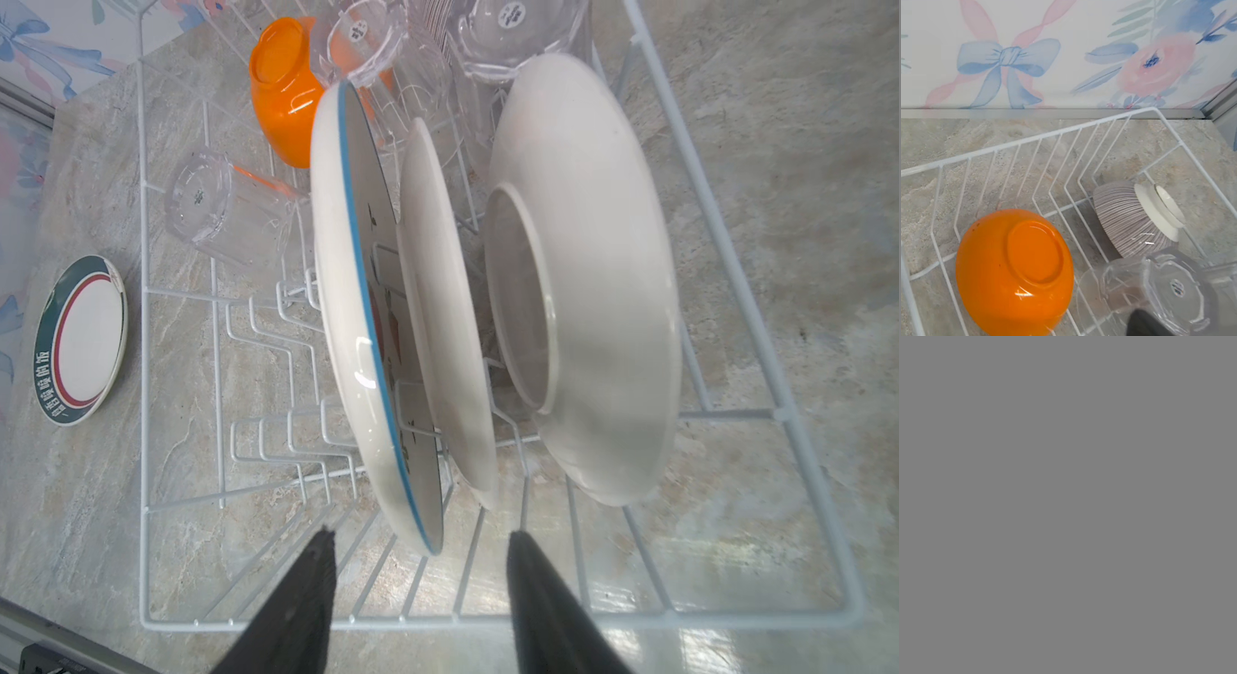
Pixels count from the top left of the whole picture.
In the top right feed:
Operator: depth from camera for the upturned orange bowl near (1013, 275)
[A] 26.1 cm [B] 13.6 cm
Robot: A
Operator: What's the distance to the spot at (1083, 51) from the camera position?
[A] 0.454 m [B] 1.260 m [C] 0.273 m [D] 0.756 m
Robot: A
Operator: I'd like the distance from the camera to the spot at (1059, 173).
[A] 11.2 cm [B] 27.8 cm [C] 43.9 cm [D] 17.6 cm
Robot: C
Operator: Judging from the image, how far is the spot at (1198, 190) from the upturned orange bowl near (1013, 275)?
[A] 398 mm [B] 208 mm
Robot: A
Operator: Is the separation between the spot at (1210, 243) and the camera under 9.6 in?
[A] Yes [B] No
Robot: B
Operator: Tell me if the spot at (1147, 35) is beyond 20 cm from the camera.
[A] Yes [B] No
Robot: A
